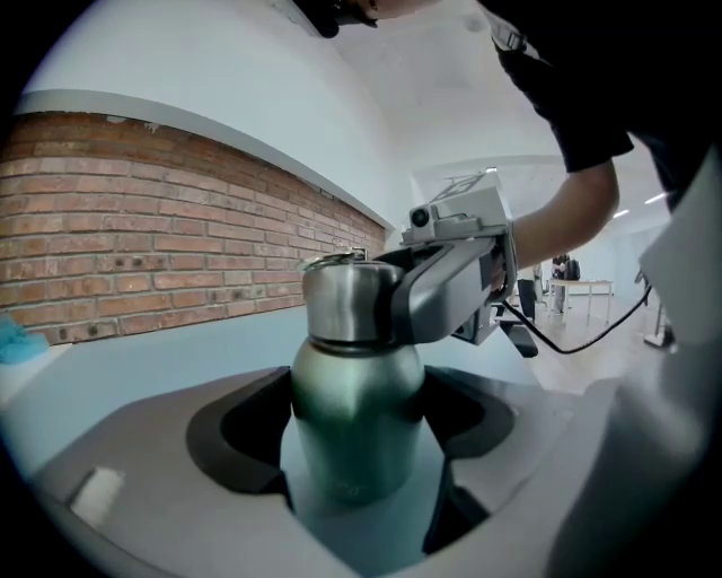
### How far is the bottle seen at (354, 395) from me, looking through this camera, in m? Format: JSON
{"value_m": 0.080}

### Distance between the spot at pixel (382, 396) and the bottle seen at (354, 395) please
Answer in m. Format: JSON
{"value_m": 0.015}

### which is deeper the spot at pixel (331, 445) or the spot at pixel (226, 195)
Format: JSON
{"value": "spot at pixel (226, 195)"}

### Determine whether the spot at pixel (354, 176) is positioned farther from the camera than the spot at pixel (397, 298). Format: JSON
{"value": true}

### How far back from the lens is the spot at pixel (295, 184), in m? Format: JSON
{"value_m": 0.737}

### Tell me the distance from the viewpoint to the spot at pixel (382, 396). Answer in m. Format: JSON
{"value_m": 0.081}

